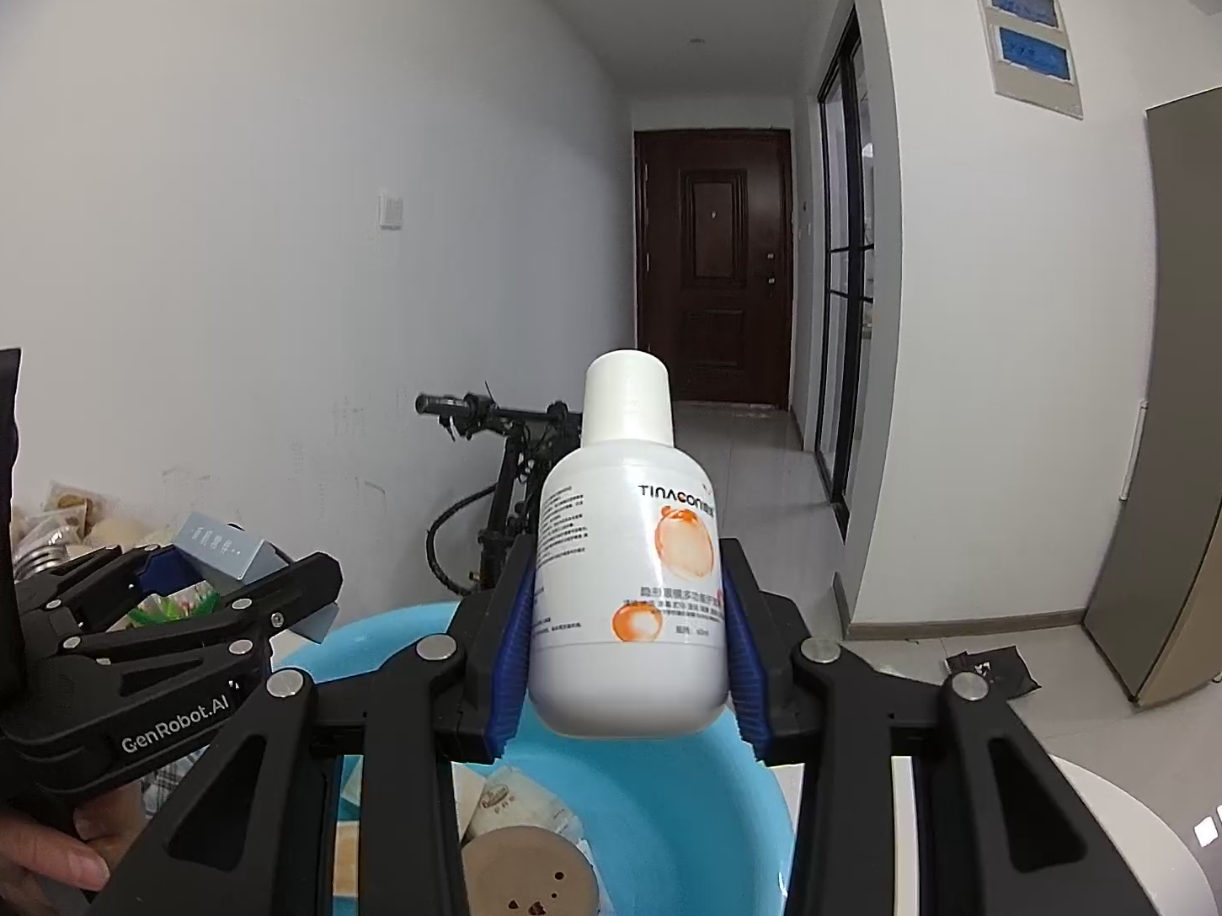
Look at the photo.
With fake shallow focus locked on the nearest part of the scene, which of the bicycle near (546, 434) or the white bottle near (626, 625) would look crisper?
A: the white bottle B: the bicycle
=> A: the white bottle
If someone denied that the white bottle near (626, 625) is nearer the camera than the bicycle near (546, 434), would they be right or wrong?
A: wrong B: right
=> A: wrong
